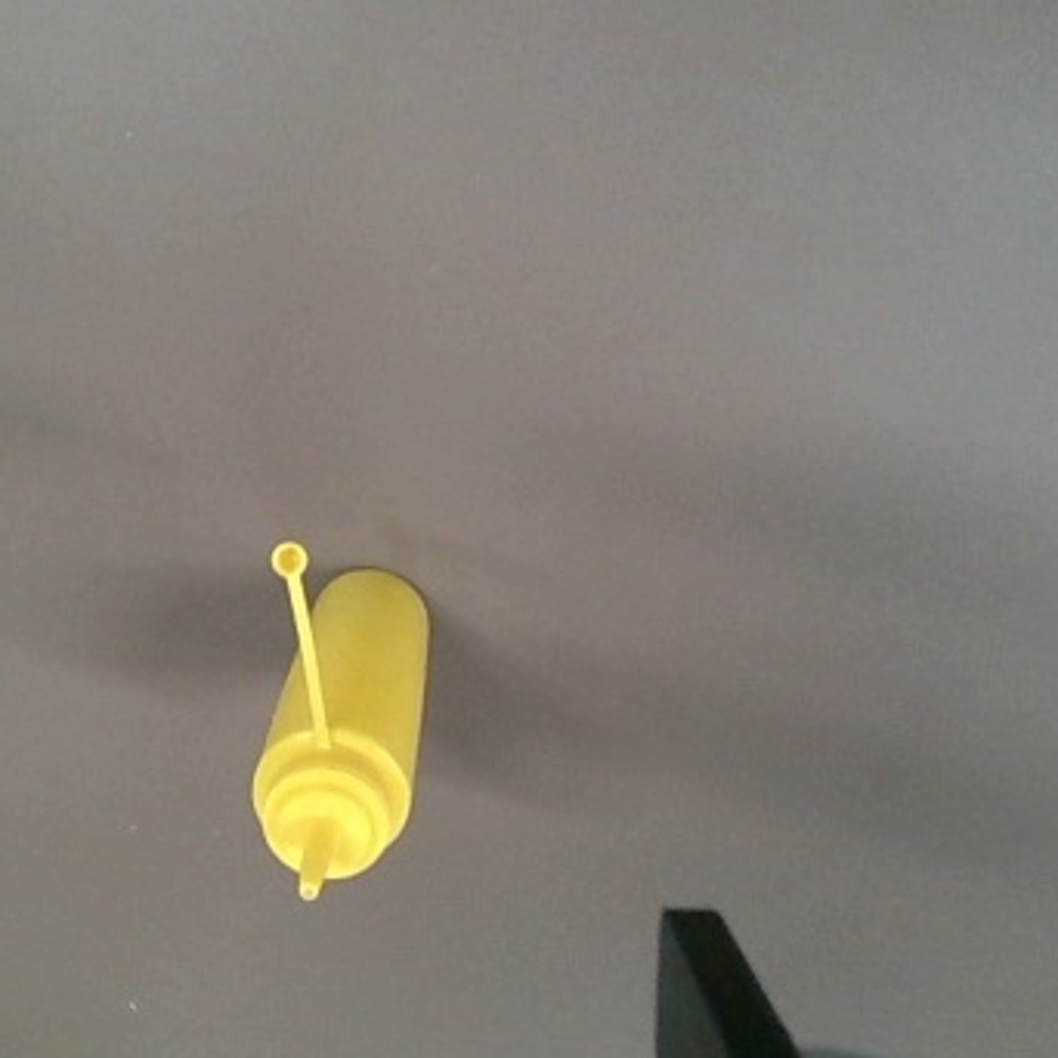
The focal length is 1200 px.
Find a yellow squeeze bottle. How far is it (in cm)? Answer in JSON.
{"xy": [338, 765], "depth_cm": 34.6}
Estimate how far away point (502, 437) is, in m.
0.461
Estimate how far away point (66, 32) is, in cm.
42.6
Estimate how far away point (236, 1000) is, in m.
0.554
